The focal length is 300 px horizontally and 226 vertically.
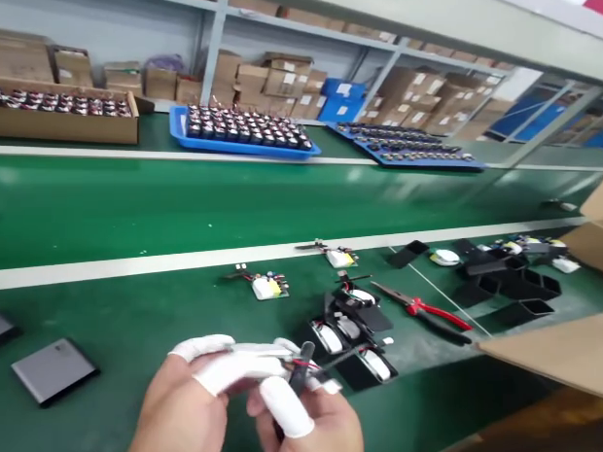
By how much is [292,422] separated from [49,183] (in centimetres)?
88.3

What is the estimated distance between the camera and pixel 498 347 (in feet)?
1.28

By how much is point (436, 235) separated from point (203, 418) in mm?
695

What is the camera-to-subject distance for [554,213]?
1.28 m

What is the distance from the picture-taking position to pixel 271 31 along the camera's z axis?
2.83 m

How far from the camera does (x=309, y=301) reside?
458 millimetres

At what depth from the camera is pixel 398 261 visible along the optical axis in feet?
1.96

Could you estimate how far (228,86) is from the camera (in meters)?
2.85

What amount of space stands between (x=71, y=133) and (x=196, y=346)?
735 mm

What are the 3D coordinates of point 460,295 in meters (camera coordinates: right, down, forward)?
(0.269, 0.166, 0.600)

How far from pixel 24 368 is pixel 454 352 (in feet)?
1.74

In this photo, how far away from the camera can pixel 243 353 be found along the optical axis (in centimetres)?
19.5

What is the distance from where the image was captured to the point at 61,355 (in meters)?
0.24

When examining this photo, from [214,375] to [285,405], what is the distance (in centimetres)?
5.5

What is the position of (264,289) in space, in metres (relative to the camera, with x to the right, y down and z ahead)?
(-0.053, 0.120, 0.423)

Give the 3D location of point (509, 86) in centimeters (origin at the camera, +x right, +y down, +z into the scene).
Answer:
(271.4, -247.5, 509.3)

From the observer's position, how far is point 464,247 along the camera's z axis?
742mm
